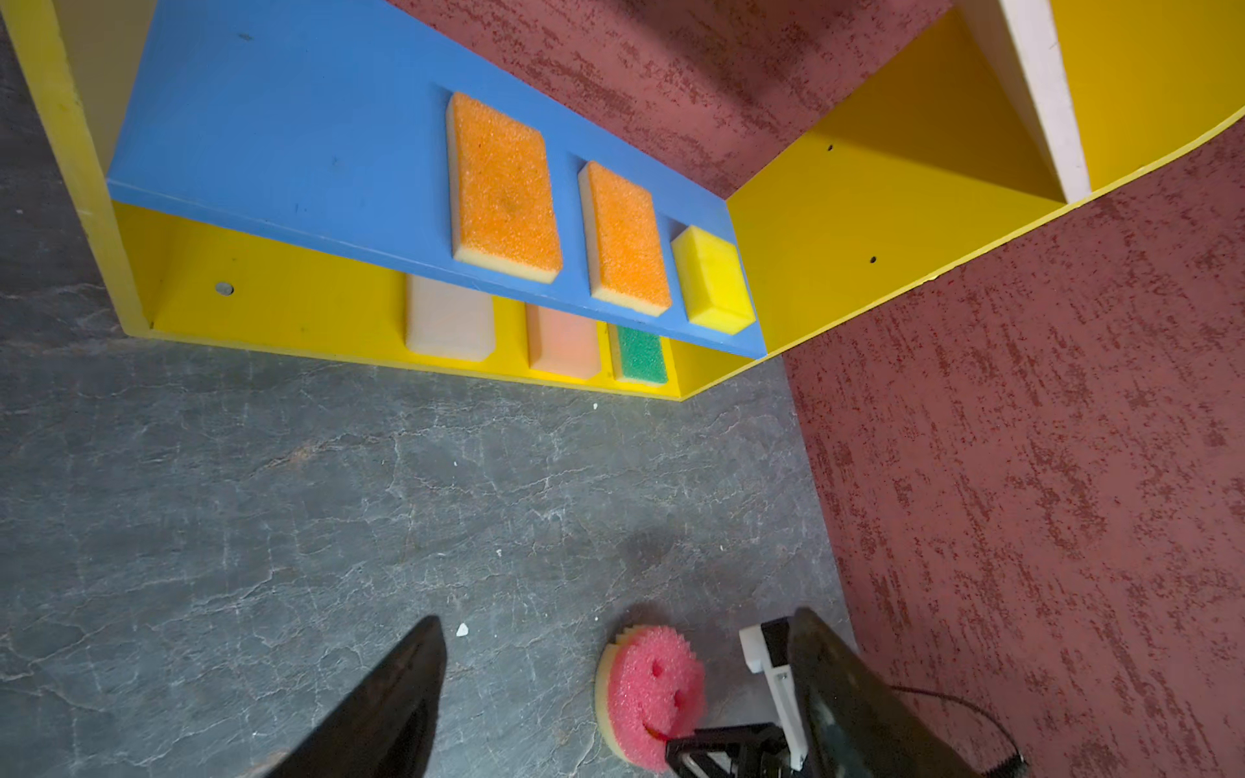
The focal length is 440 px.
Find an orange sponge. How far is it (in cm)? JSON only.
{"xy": [499, 163], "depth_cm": 29.8}
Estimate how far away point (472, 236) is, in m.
0.27
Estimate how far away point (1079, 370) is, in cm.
56.0
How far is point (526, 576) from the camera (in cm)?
38.3
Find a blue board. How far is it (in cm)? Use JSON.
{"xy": [283, 133], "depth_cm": 23.4}
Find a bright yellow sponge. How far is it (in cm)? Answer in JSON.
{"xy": [715, 298], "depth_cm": 39.6}
